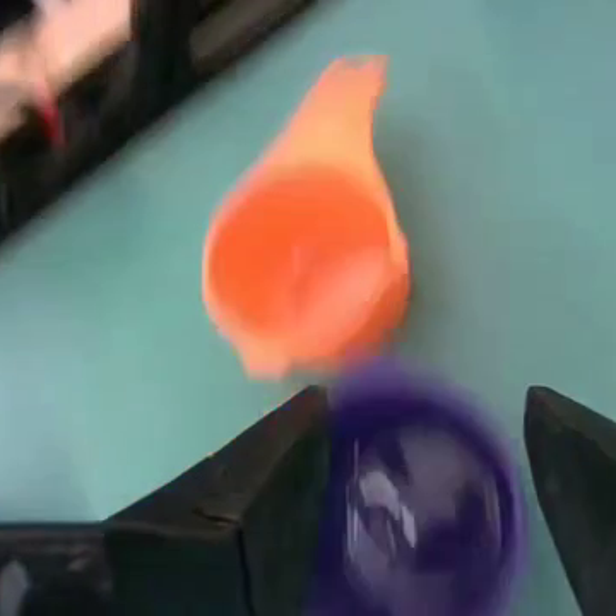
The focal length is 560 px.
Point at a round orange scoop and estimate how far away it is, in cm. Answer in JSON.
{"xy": [307, 245], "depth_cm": 23.5}
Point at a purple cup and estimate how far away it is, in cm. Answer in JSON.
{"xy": [420, 527], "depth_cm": 20.2}
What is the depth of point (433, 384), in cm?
22.2
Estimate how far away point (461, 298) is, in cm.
23.1
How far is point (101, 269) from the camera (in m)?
0.29
